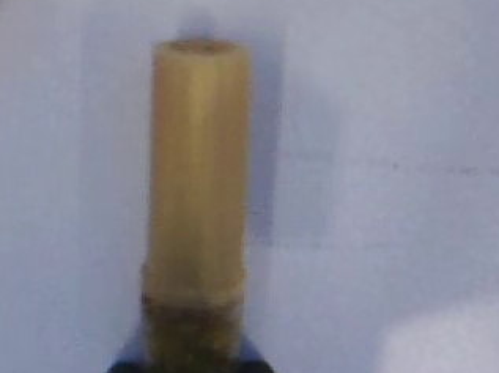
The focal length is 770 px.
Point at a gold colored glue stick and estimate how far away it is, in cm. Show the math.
Position in the image: (194, 269)
Endpoints: (146, 334), (239, 336)
Size in the image = √((239 − 146)² + (336 − 334)²) = 93 px
True size ≈ 1.3 cm
Distance = focal length × true size ÷ size in the image = 770 × 1.3 ÷ 93 = 10.8 cm
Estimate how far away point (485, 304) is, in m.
0.112
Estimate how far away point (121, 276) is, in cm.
11.1
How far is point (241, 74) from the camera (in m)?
0.093
